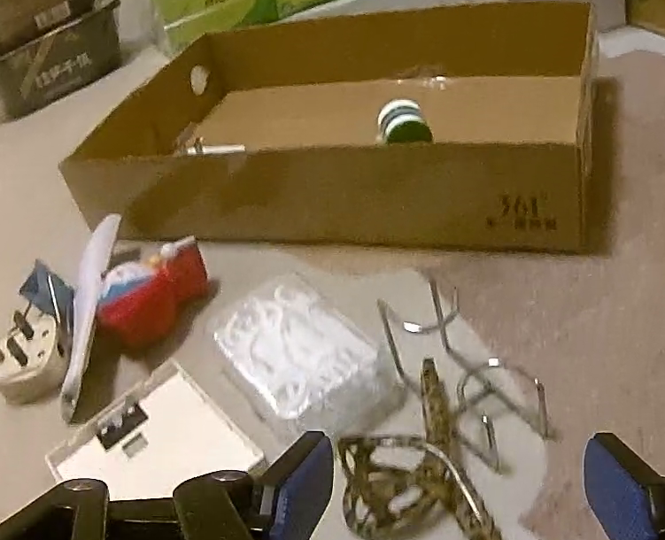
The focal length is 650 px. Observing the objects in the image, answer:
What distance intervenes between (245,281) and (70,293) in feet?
0.386

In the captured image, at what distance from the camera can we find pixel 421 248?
36.4 cm

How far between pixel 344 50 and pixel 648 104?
247 millimetres

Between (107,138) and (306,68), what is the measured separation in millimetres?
185

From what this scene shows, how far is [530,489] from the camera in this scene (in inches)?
9.33

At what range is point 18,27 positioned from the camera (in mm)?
700

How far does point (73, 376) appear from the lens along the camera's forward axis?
1.041 feet

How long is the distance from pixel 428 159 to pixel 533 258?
0.253 ft

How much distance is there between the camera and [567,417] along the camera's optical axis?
0.257 m

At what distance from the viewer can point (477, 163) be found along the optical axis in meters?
0.312

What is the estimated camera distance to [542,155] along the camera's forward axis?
0.975ft

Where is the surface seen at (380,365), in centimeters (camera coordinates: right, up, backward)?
(2.0, -4.0, -27.8)

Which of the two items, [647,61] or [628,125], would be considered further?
[647,61]

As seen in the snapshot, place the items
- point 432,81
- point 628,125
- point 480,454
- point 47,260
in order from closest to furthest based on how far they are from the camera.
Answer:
point 480,454 < point 628,125 < point 47,260 < point 432,81

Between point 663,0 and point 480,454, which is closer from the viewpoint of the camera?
point 480,454

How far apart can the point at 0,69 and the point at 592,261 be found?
0.709 m

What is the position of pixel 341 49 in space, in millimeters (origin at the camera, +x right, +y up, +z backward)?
(3, 182, -529)

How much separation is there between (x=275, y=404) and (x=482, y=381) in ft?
0.298

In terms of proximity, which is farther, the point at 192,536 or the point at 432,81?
the point at 432,81

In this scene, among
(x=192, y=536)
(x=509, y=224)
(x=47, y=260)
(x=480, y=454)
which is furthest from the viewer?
(x=47, y=260)

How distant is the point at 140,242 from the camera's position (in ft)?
1.450

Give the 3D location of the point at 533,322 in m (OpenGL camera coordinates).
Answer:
(0.094, -0.025, -0.302)

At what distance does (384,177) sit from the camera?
1.104ft
